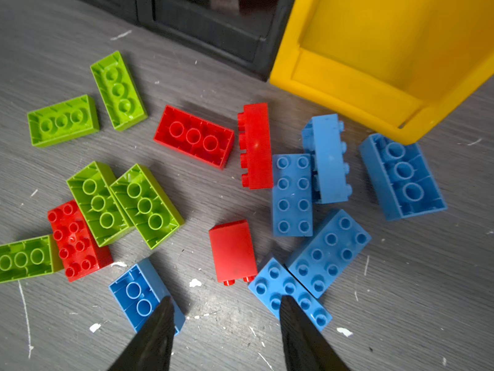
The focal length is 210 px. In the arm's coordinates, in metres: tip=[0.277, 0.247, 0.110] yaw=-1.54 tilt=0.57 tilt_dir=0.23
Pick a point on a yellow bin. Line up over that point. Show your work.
Yellow bin: at (345, 87)
Spot straight below the gripper: (237, 266)
Offset right in the image ~ 0.082 m
Offset up in the image ~ 0.123 m
Image right, in the arm's axes = (cos(yaw), sin(yaw)) = (cos(-1.54), sin(-1.54)) = (0.031, -1.000)
Image up, in the arm's axes = (-sin(yaw), cos(yaw)) = (1.000, 0.031)
Move = offset right * image right + offset up * image up = 0.082 * (0.031, -1.000) + 0.123 * (1.000, 0.031) = (0.126, -0.078) m
Goal = tip + move = (0.277, 0.247) + (0.126, -0.078) = (0.403, 0.169) m
Length of the move = sqrt(0.126**2 + (-0.078)**2) = 0.148 m
Lined up already (within 0.02 m)? 0.148 >= 0.02, so no
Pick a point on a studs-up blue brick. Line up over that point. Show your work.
Studs-up blue brick: at (278, 286)
Spot straight below the gripper: (237, 266)
Offset right in the image ~ 0.032 m
Offset up in the image ~ -0.018 m
Image right, in the arm's axes = (cos(yaw), sin(yaw)) = (cos(-1.54), sin(-1.54)) = (0.031, -1.000)
Image up, in the arm's axes = (-sin(yaw), cos(yaw)) = (1.000, 0.031)
Move = offset right * image right + offset up * image up = 0.032 * (0.031, -1.000) + (-0.018) * (1.000, 0.031) = (-0.017, -0.033) m
Goal = tip + move = (0.277, 0.247) + (-0.017, -0.033) = (0.260, 0.214) m
Length of the move = sqrt((-0.017)**2 + (-0.033)**2) = 0.037 m
Lined up already (within 0.02 m)? 0.037 >= 0.02, so no
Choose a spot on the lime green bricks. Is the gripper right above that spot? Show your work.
Lime green bricks: at (143, 206)
Spot straight below the gripper: (237, 266)
Offset right in the image ~ -0.083 m
Offset up in the image ~ 0.044 m
Image right, in the arm's axes = (cos(yaw), sin(yaw)) = (cos(-1.54), sin(-1.54)) = (0.031, -1.000)
Image up, in the arm's axes = (-sin(yaw), cos(yaw)) = (1.000, 0.031)
Move = offset right * image right + offset up * image up = -0.083 * (0.031, -1.000) + 0.044 * (1.000, 0.031) = (0.041, 0.084) m
Goal = tip + move = (0.277, 0.247) + (0.041, 0.084) = (0.318, 0.331) m
Length of the move = sqrt(0.041**2 + 0.084**2) = 0.093 m
Lined up (within 0.02 m)? 0.093 >= 0.02, so no
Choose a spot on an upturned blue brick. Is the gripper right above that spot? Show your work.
Upturned blue brick: at (137, 294)
Spot straight below the gripper: (237, 266)
Offset right in the image ~ -0.087 m
Offset up in the image ~ -0.026 m
Image right, in the arm's axes = (cos(yaw), sin(yaw)) = (cos(-1.54), sin(-1.54)) = (0.031, -1.000)
Image up, in the arm's axes = (-sin(yaw), cos(yaw)) = (1.000, 0.031)
Move = offset right * image right + offset up * image up = -0.087 * (0.031, -1.000) + (-0.026) * (1.000, 0.031) = (-0.029, 0.086) m
Goal = tip + move = (0.277, 0.247) + (-0.029, 0.086) = (0.248, 0.333) m
Length of the move = sqrt((-0.029)**2 + 0.086**2) = 0.091 m
Lined up (within 0.02 m)? 0.091 >= 0.02, so no
